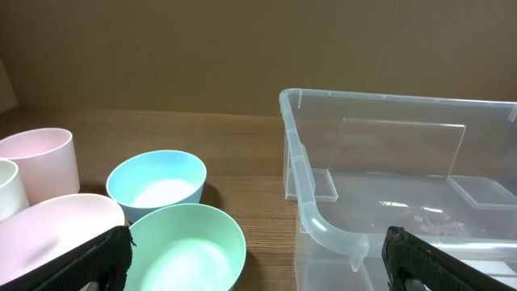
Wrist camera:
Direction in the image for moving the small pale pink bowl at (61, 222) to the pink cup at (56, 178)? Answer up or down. up
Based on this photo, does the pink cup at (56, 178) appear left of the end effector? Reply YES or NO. YES
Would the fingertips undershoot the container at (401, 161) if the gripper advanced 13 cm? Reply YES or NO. YES
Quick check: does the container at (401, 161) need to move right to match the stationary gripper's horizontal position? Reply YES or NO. NO
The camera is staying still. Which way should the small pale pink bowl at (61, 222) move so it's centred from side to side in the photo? right
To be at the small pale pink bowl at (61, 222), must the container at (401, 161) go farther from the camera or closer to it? closer
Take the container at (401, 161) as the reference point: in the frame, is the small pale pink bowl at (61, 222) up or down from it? down
